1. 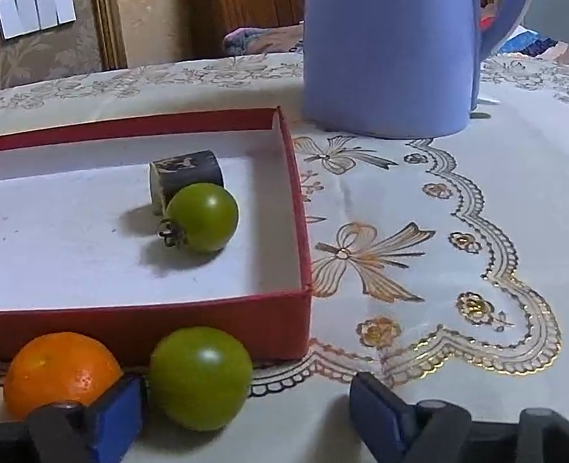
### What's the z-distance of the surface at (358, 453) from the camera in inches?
5.6

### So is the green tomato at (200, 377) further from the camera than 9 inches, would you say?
Nope.

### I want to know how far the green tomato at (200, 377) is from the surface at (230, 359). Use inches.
0.4

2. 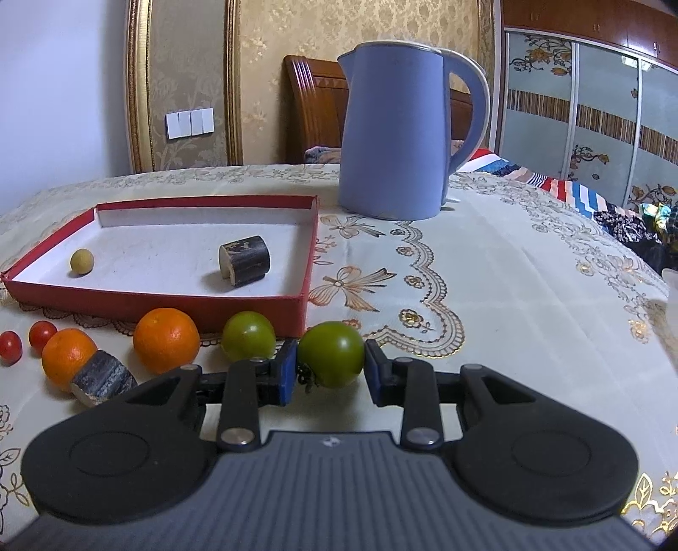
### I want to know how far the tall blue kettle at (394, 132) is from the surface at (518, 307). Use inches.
9.6

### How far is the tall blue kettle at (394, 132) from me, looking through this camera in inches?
13.8

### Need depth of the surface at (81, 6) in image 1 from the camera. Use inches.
37.0

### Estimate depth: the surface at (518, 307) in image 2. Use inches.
9.1

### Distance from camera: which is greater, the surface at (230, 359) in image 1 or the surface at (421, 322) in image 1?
surface at (421, 322) in image 1

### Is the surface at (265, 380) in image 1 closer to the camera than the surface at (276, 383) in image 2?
Nope.

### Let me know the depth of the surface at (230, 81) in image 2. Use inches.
37.2

